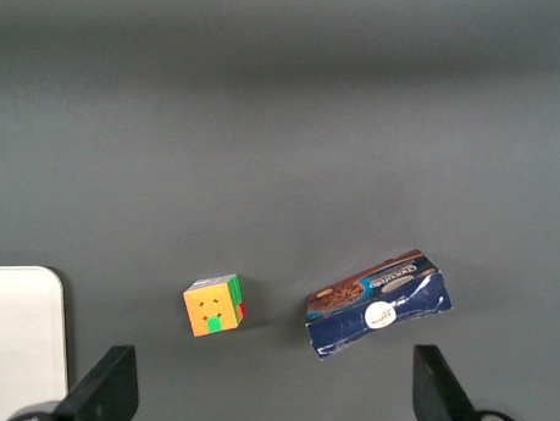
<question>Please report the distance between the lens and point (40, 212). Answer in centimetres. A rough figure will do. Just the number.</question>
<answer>66</answer>
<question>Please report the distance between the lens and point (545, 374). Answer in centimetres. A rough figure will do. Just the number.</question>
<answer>63</answer>
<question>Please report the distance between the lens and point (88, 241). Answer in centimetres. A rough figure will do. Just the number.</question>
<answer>65</answer>
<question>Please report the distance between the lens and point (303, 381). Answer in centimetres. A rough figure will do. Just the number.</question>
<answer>65</answer>
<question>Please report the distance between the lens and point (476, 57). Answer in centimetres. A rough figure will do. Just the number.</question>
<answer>59</answer>
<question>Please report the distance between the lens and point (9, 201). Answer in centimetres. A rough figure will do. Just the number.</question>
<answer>66</answer>
